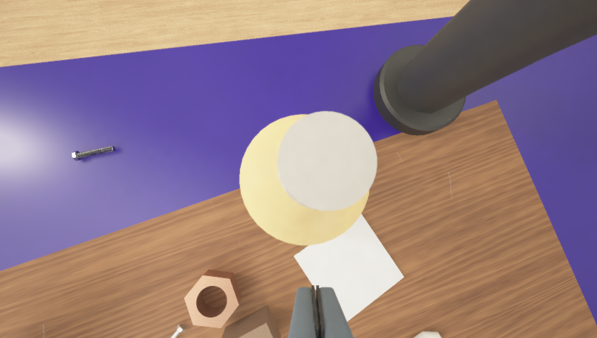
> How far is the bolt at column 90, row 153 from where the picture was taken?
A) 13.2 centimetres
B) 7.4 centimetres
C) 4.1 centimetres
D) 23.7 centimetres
D) 23.7 centimetres
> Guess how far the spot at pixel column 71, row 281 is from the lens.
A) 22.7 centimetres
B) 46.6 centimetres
A) 22.7 centimetres
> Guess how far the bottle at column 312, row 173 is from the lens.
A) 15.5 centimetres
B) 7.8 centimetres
B) 7.8 centimetres
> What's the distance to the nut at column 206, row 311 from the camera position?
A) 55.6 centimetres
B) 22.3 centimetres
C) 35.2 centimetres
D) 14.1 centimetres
B) 22.3 centimetres
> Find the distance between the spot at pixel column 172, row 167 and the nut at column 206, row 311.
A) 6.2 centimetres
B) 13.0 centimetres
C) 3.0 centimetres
B) 13.0 centimetres
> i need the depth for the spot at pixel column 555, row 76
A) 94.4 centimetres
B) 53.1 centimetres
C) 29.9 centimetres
C) 29.9 centimetres
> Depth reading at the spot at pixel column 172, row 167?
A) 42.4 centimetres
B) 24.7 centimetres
B) 24.7 centimetres
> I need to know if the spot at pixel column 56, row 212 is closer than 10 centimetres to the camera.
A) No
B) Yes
A) No
